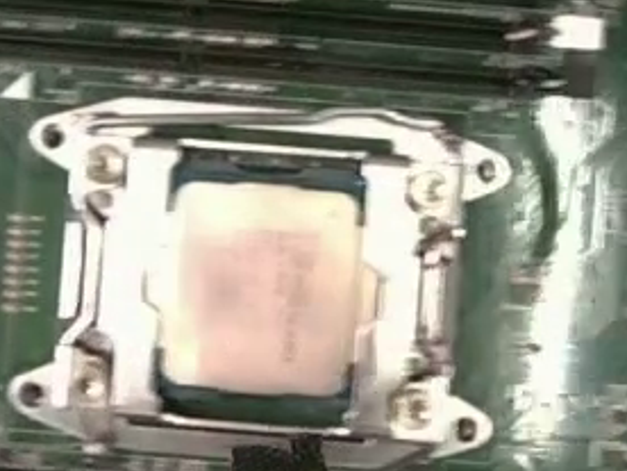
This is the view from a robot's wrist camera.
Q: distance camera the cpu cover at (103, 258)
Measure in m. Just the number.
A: 0.189
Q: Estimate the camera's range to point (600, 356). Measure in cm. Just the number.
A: 20.7
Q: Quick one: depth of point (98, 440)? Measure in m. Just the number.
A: 0.196
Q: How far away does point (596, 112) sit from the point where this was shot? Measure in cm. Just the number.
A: 20.2
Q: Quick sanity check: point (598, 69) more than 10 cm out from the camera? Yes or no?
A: Yes
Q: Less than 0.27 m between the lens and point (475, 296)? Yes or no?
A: Yes
